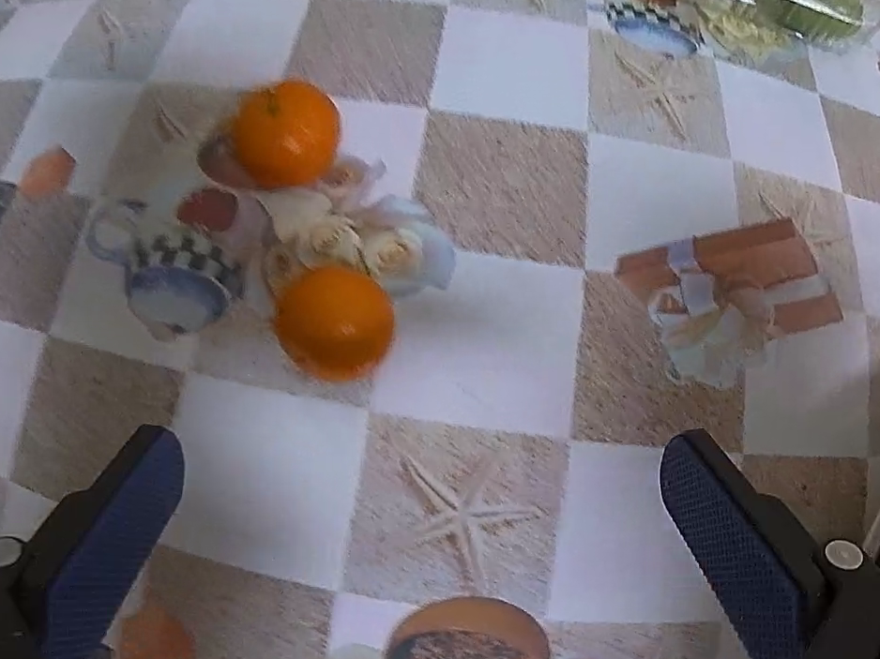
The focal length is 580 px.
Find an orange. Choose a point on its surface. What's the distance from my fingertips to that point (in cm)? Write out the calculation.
Where the fingertips would meet: at (416, 410), depth ≈ 13.1 cm
Orange: at (284, 131), depth ≈ 19.4 cm
Ahead = object depth - fingertip depth = 19.4 - 13.1 = 6.3 cm
Right of the fingertips ≈ -4.6 cm
Down from the fingertips ≈ -8.0 cm
Total distance = sqrt(ahead^2 + right^2 + down^2) = sqrt(6.3^2 + (-4.6)^2 + (-8.0)^2) = 11.2 cm
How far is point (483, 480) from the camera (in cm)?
17.7
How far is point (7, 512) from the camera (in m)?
0.165
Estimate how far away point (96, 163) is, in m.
0.225
